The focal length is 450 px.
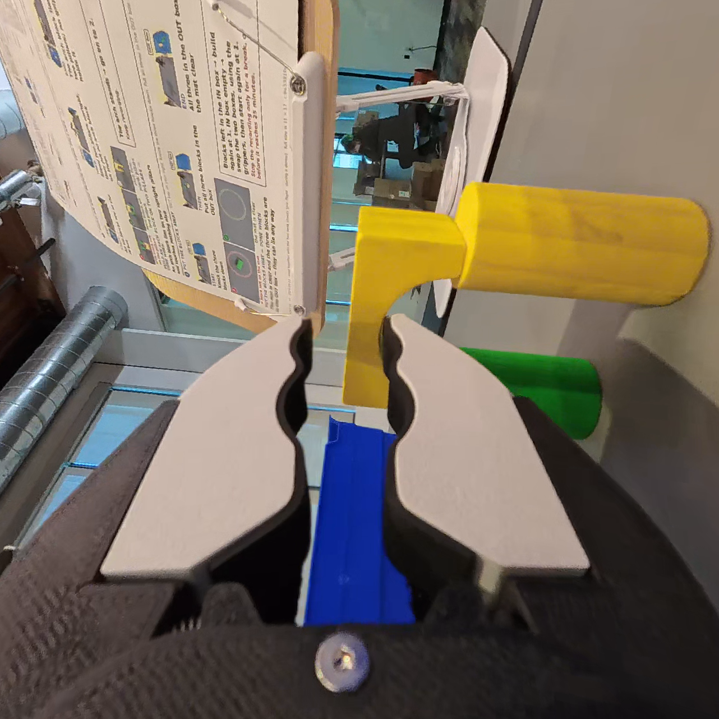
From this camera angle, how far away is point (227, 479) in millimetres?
77

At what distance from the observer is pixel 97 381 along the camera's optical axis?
369.8 centimetres

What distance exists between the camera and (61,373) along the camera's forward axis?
2904 mm

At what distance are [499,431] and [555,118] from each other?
0.20m

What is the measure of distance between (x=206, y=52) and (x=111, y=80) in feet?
0.35

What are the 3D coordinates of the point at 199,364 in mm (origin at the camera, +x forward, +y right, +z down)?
(3770, -1350, 40)

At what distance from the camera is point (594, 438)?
0.16m

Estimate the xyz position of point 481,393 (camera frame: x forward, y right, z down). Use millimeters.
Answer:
(98, 26, 7)

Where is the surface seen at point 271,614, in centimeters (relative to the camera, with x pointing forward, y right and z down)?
(30.1, -5.8, 16.8)

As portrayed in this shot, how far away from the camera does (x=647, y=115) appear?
14.8 centimetres

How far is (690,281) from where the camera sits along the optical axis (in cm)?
12.1

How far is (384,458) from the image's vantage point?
40.0cm

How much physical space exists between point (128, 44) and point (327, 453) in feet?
1.18

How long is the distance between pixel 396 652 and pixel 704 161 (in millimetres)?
142

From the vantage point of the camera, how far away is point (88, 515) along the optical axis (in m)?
0.07

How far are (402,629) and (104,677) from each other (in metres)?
0.03

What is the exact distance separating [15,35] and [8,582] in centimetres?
55.5

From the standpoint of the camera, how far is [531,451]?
0.08 metres
